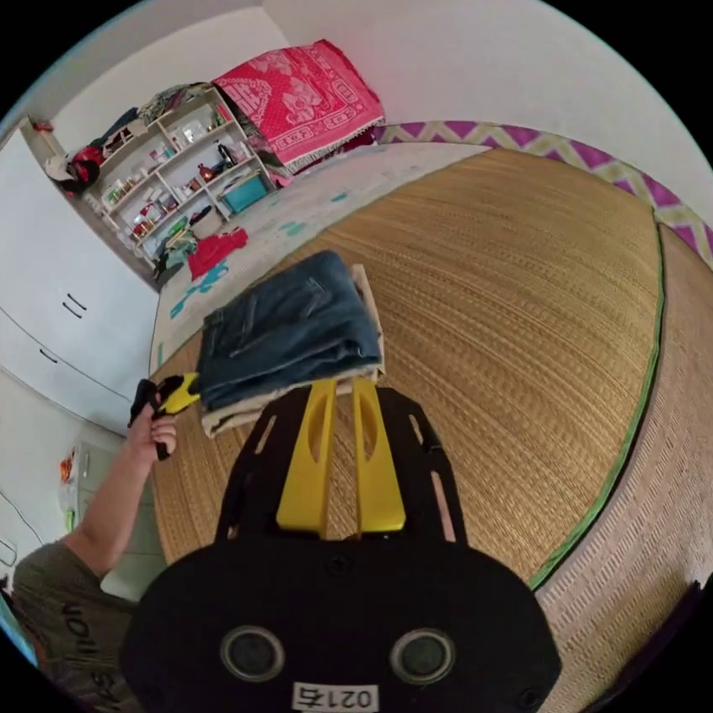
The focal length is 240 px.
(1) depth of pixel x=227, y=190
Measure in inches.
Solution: 75.4 in, roughly.
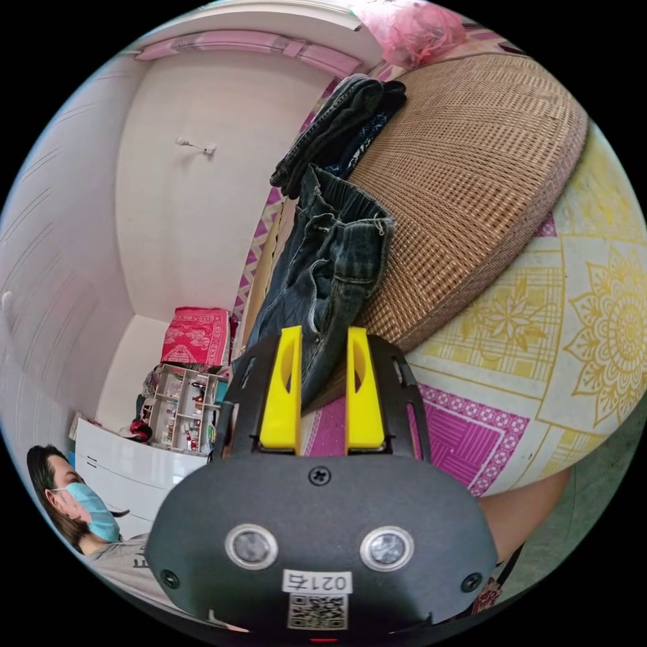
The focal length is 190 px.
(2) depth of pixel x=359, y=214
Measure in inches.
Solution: 12.1 in, roughly.
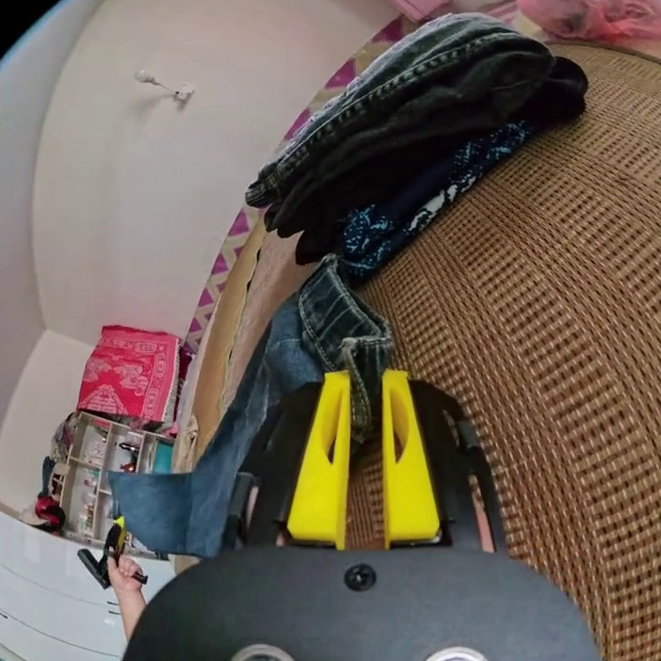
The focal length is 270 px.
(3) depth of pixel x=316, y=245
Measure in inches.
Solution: 19.7 in, roughly.
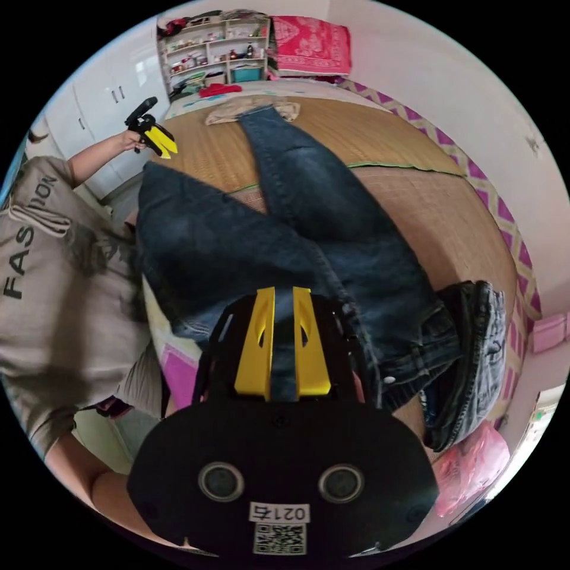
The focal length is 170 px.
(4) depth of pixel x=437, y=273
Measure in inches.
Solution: 17.6 in, roughly.
